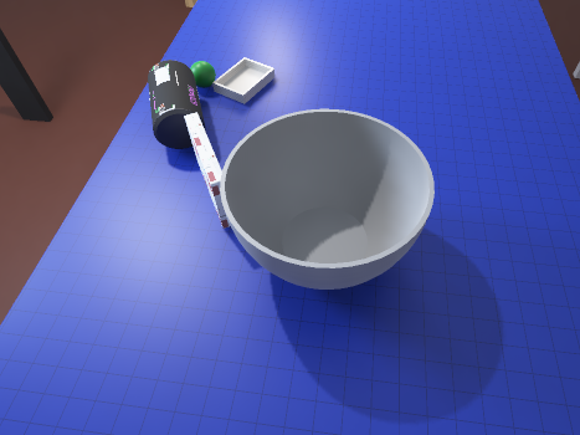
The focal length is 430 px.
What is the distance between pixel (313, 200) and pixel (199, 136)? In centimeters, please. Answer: 15.2
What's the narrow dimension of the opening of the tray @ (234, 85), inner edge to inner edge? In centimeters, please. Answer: 5.3
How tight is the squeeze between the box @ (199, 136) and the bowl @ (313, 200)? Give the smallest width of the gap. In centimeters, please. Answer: 1.0
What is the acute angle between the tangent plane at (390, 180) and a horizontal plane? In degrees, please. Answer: 67
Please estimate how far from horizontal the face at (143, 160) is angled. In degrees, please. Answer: 0
